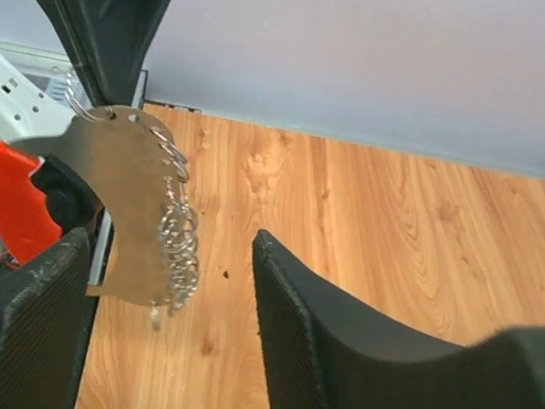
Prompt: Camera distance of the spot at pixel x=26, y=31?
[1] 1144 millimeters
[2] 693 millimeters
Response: 2

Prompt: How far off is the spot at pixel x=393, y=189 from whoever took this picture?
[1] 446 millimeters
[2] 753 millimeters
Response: 2

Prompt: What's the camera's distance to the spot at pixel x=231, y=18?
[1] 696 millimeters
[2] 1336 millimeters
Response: 1

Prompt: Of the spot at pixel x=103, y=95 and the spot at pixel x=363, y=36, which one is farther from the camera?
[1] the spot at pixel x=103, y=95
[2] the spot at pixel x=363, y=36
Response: 2

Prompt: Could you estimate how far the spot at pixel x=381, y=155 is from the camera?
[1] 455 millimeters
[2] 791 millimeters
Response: 2

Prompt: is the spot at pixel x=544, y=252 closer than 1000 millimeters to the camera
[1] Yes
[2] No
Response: 1

